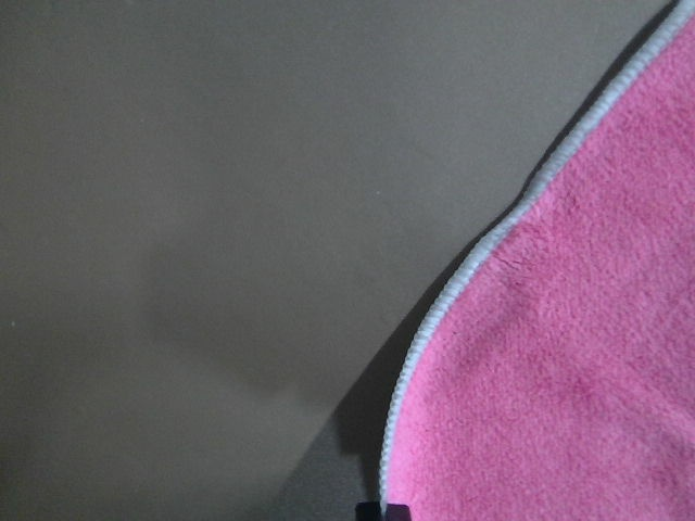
The surface at (174, 491) is at a depth of 0.19 m.
The surface at (528, 65) is at a depth of 0.18 m.
The surface at (83, 112) is at a depth of 0.18 m.
